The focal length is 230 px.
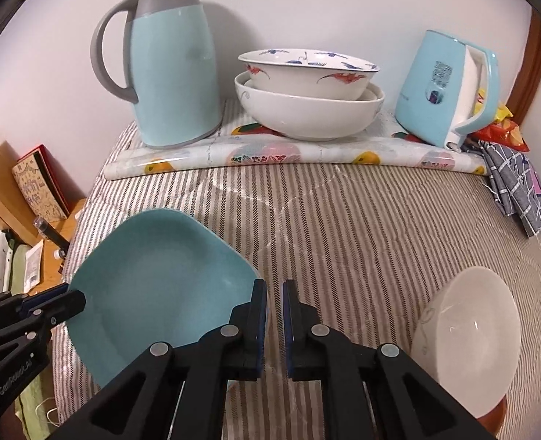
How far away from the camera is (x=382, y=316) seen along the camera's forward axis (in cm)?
16.1

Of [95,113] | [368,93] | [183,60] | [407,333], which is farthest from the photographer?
[95,113]

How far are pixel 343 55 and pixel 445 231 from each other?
29.2 centimetres

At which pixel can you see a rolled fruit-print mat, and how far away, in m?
(299, 156), 0.242 m

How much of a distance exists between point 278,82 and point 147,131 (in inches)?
7.00

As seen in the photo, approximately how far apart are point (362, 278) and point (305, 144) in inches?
6.23

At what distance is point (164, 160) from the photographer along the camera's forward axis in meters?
0.234

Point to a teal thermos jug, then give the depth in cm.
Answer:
[167,66], 19.0 cm

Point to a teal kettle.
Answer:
[450,88]

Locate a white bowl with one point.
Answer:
(468, 335)

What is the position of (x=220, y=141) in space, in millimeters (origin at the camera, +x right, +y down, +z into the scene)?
(-59, -93, 254)

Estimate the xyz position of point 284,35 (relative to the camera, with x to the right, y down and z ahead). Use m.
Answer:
(0.021, -0.295, 0.272)

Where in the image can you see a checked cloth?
[516,191]

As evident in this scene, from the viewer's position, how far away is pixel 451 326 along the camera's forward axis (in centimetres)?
14.1

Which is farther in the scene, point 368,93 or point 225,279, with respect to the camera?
point 368,93

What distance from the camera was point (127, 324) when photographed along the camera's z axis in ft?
0.436

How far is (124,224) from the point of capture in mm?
149

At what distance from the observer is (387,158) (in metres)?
0.249

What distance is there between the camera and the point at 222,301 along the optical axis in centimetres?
14.5

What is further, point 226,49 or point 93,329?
point 226,49

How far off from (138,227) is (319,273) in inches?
5.98

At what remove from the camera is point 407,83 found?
0.925 ft
